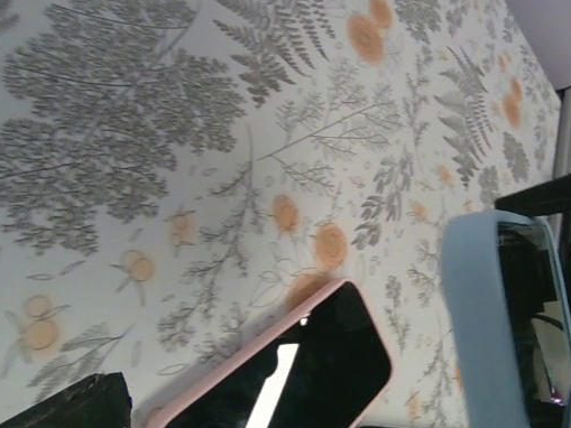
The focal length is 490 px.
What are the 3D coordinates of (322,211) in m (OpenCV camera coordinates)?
(0.024, -0.002, 0.308)

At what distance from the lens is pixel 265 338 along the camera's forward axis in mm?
250

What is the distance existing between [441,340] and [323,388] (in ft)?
0.45

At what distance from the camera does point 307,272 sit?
290 mm

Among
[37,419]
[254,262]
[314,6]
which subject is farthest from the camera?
[314,6]

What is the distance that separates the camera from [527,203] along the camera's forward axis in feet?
0.50

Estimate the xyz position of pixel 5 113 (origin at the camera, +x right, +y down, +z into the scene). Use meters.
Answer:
(-0.110, -0.040, 0.208)

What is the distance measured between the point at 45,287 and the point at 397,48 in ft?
1.06

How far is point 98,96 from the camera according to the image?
23.3 cm

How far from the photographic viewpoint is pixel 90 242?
0.713 ft

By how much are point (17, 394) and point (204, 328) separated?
0.08 metres

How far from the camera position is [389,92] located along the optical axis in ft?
1.25

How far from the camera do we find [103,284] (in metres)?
0.22

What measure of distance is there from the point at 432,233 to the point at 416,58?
0.517ft

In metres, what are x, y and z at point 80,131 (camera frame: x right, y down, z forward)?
(-0.088, -0.036, 0.224)

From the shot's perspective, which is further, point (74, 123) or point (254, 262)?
point (254, 262)

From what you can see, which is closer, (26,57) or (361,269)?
(26,57)

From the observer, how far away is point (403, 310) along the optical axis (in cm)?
33.8

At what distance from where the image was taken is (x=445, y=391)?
351 mm

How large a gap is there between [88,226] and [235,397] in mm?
101

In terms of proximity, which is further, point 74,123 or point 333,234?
point 333,234

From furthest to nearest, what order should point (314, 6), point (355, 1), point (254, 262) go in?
point (355, 1), point (314, 6), point (254, 262)

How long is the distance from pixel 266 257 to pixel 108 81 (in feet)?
0.38
